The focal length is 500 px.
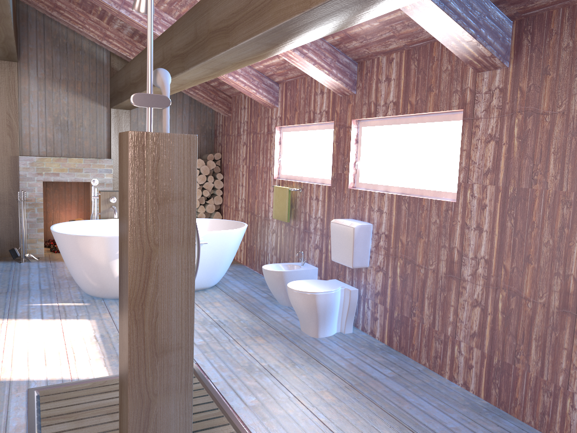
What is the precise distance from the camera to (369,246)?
158 inches

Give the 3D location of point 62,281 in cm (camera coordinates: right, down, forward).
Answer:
(-241, 70, 534)

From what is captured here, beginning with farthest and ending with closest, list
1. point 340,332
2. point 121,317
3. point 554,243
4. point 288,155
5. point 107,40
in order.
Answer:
point 107,40 → point 288,155 → point 340,332 → point 554,243 → point 121,317

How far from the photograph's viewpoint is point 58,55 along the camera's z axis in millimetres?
6508

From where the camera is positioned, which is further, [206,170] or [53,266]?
[206,170]

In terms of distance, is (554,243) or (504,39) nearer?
(554,243)

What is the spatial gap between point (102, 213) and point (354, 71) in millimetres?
3208

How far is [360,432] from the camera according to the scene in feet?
8.54

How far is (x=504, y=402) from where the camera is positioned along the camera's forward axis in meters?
2.88

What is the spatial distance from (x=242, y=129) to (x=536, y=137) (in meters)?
4.39

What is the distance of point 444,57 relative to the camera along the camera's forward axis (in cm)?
326

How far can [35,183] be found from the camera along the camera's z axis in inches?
251

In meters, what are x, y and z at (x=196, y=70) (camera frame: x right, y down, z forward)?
(-0.63, -1.01, 3.44)

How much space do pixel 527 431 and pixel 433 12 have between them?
89.7 inches

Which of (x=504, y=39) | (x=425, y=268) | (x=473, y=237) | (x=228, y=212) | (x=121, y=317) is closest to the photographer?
(x=121, y=317)

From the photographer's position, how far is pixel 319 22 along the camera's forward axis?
6.97ft

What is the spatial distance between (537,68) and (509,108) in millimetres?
255

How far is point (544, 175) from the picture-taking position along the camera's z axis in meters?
2.63

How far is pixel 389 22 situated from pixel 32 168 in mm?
4990

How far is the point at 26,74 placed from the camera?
637cm

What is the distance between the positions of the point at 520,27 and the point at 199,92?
184 inches

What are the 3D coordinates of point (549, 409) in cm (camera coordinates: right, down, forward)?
(137, 101, 262)

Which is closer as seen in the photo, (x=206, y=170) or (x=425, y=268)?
(x=425, y=268)
